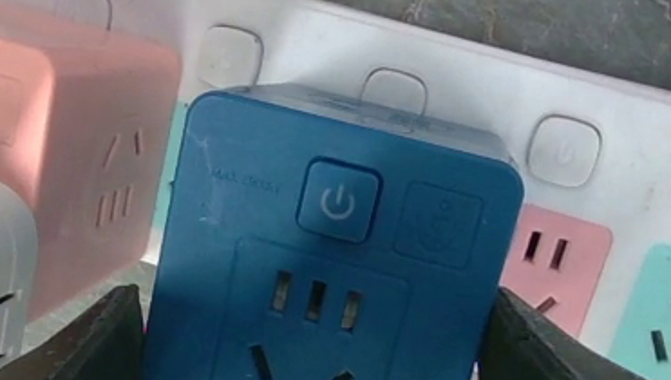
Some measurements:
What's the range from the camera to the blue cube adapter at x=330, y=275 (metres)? 0.134 metres.
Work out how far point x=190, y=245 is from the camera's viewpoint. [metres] I'd say 0.136 metres.
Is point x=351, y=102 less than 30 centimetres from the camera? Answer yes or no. yes
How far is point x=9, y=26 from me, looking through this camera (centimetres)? I'd say 16.3 centimetres.
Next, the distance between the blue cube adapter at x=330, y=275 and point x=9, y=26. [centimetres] About 8.8 centimetres, straight-line.
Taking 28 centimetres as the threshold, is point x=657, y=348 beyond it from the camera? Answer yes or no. no
